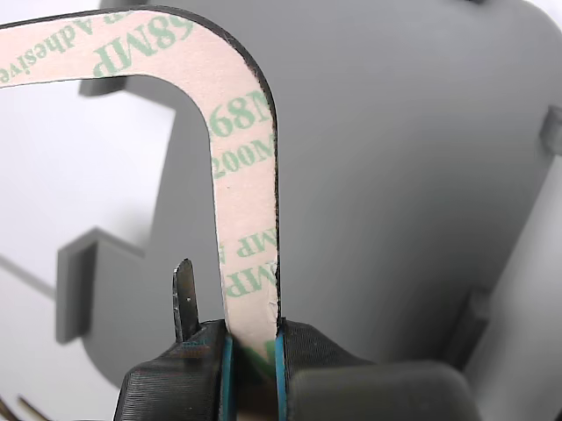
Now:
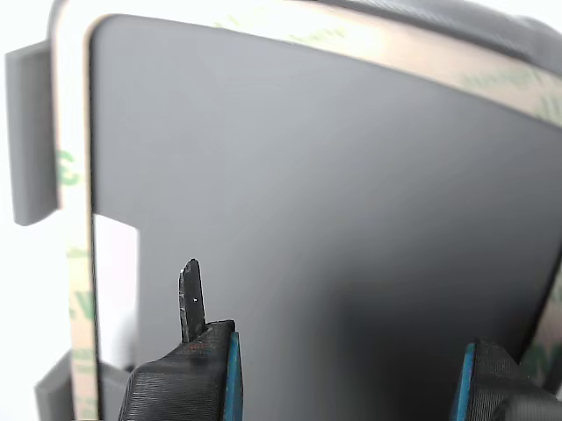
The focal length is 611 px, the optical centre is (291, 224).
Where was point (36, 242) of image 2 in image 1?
[77, 140]
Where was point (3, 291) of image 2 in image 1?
[40, 189]
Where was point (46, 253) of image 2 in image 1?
[84, 150]
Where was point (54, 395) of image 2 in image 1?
[75, 258]
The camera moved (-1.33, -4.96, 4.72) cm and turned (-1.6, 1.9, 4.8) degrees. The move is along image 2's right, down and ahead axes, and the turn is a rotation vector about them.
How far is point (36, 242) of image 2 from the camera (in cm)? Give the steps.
Match in image 1: (77, 140)
Lens distortion: too large to triangulate
Estimated depth: about 24.1 cm
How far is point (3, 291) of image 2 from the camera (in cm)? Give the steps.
Match in image 1: (40, 189)
Lens distortion: too large to triangulate
Estimated depth: about 26.5 cm
